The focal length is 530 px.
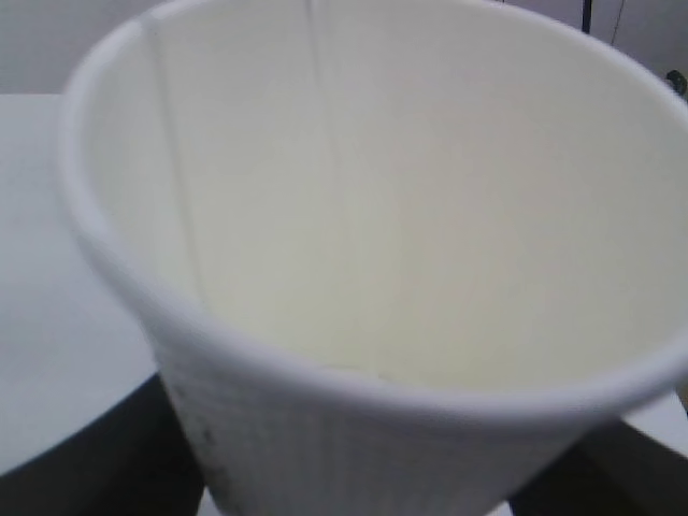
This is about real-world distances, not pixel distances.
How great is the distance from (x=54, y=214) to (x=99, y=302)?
110mm

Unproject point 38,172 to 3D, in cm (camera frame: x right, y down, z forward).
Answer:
(-23.8, -5.3, 41.6)

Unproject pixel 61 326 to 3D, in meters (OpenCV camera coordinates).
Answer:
(-0.149, 0.045, 0.282)

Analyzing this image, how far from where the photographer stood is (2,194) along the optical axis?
0.389 metres

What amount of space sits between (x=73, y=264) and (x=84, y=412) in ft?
0.381

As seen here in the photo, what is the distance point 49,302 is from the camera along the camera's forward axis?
296 mm

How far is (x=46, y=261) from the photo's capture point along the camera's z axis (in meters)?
0.325

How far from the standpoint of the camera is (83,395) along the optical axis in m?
0.246

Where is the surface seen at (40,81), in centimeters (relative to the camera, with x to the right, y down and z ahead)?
(-33.3, -17.5, 58.5)

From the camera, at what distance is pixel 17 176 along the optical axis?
410 millimetres

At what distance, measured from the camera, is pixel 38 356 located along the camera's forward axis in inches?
10.43

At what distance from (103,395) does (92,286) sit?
83mm

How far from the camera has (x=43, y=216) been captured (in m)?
0.366

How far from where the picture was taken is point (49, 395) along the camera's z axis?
0.247 m

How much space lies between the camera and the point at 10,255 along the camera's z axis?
1.082ft

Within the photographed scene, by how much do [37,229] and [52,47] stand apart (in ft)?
1.007
